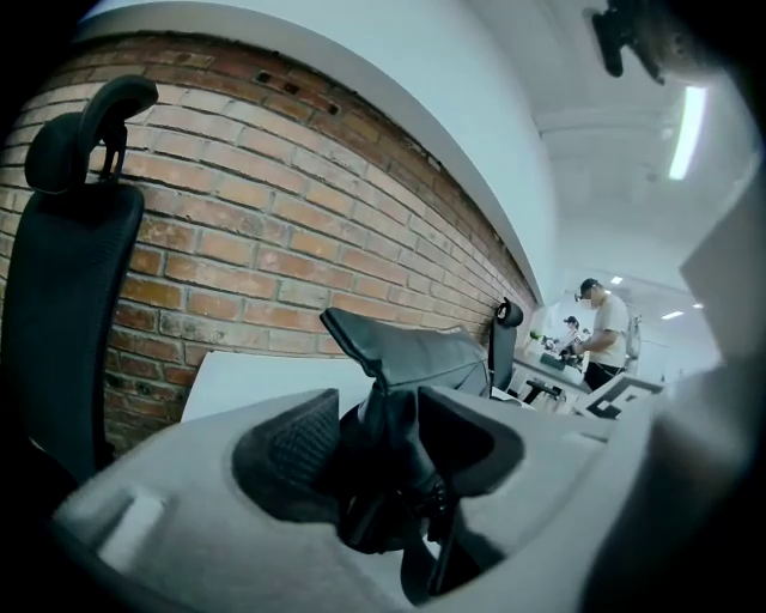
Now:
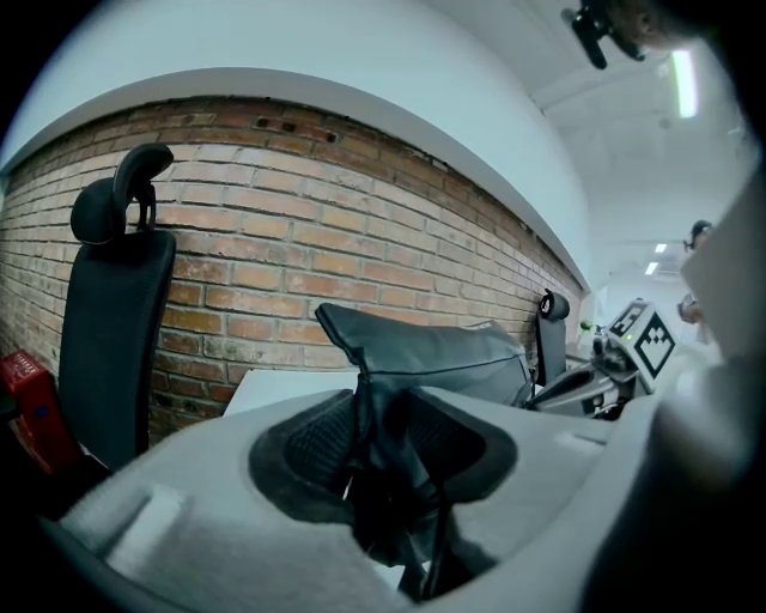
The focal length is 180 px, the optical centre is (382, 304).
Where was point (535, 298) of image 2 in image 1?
[494, 305]
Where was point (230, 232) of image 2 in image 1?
[203, 194]
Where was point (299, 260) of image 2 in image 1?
[276, 235]
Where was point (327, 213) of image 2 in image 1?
[313, 189]
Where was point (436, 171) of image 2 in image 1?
[429, 169]
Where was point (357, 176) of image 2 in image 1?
[352, 156]
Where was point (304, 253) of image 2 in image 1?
[282, 228]
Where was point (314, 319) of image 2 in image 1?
[284, 302]
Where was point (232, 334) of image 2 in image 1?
[192, 311]
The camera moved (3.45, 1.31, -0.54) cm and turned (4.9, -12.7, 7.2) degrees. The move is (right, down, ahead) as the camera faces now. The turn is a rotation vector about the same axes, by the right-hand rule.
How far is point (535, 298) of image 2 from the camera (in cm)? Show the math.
In image 1: (494, 305)
Lens distortion: too large to triangulate
Depth ≈ 87.4 cm
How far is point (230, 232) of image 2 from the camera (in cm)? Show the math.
In image 1: (203, 194)
Lens distortion: too large to triangulate
Depth ≈ 31.5 cm
